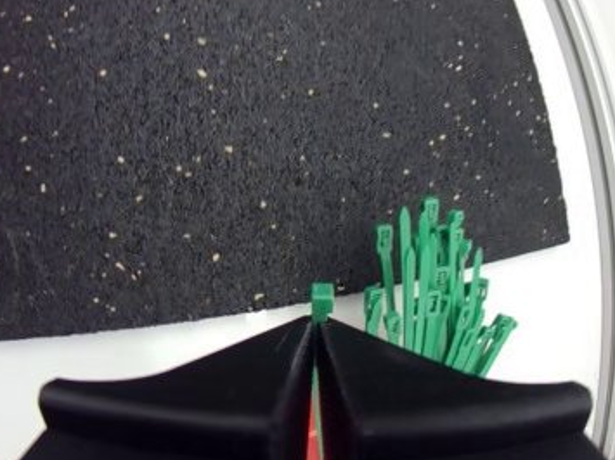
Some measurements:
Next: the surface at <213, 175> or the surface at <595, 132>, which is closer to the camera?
The surface at <213, 175>.
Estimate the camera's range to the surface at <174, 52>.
Around 9.7 in.
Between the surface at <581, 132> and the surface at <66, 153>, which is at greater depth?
The surface at <581, 132>.
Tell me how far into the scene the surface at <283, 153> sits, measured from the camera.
Around 10.4 in.
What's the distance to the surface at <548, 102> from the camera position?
Around 13.8 in.
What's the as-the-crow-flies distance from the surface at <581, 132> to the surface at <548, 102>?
Around 2.6 in.
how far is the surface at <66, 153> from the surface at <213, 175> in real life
Around 4.1 in.
